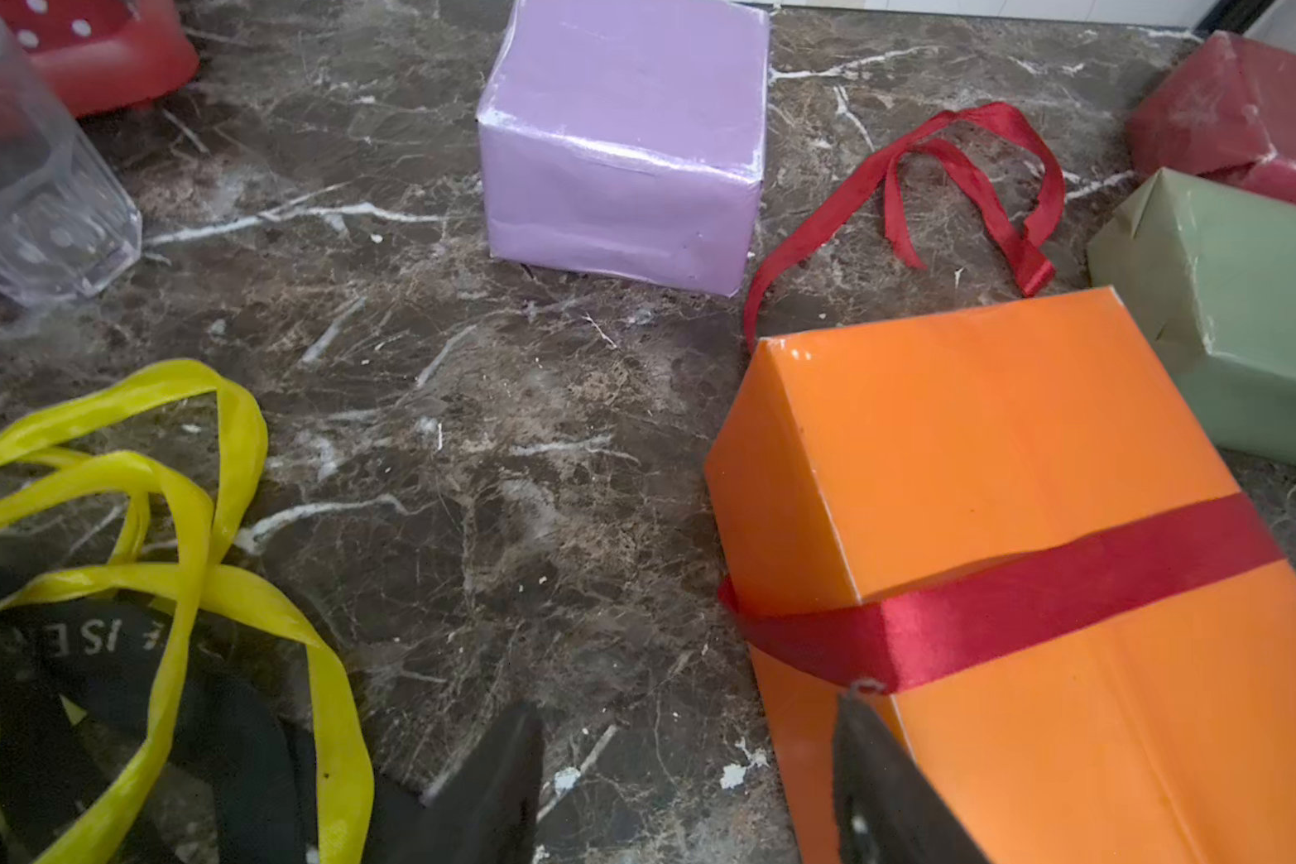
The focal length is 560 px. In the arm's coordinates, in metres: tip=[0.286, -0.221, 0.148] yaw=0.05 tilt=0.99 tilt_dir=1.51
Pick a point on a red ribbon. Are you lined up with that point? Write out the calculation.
Red ribbon: pixel (892, 645)
Where the gripper would land, going straight down: (622, 743)
Gap right in the image ≈ 0.056 m
Gap up in the image ≈ 0.019 m
Image right, in the arm's axes = (cos(yaw), sin(yaw)) = (cos(0.05), sin(0.05)) = (0.999, 0.050)
Image up, in the arm's axes = (-sin(yaw), cos(yaw)) = (-0.050, 0.999)
Move = gap right × image right + gap up × image up = 0.056 × (0.999, 0.050) + 0.019 × (-0.050, 0.999) = (0.055, 0.022) m
New position = tip + move = (0.286, -0.221) + (0.055, 0.022) = (0.341, -0.199) m
Length of the move = √(0.055² + 0.022²) = 0.059 m
Lined up (within 0.02 m)? 0.059 ≥ 0.02, so no
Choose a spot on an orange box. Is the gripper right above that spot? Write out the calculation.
Orange box: pixel (1173, 762)
Where the gripper would land, going straight down: (622, 743)
Gap right in the image ≈ 0.124 m
Gap up in the image ≈ -0.004 m
Image right, in the arm's axes = (cos(yaw), sin(yaw)) = (cos(0.05), sin(0.05)) = (0.999, 0.050)
Image up, in the arm's axes = (-sin(yaw), cos(yaw)) = (-0.050, 0.999)
Move = gap right × image right + gap up × image up = 0.124 × (0.999, 0.050) + (-0.004) × (-0.050, 0.999) = (0.124, 0.002) m
New position = tip + move = (0.286, -0.221) + (0.124, 0.002) = (0.410, -0.219) m
Length of the move = √(0.124² + 0.002²) = 0.124 m
Lined up (within 0.02 m)? 0.124 ≥ 0.02, so no
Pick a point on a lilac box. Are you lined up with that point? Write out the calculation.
Lilac box: pixel (621, 111)
Where the gripper would land, going straight down: (622, 743)
Gap right in the image ≈ -0.019 m
Gap up in the image ≈ 0.237 m
Image right, in the arm's axes = (cos(yaw), sin(yaw)) = (cos(0.05), sin(0.05)) = (0.999, 0.050)
Image up, in the arm's axes = (-sin(yaw), cos(yaw)) = (-0.050, 0.999)
Move = gap right × image right + gap up × image up = -0.019 × (0.999, 0.050) + 0.237 × (-0.050, 0.999) = (-0.031, 0.236) m
New position = tip + move = (0.286, -0.221) + (-0.031, 0.236) = (0.255, 0.015) m
Length of the move = √((-0.031)² + 0.236²) = 0.238 m
Lined up (within 0.02 m)? 0.238 ≥ 0.02, so no
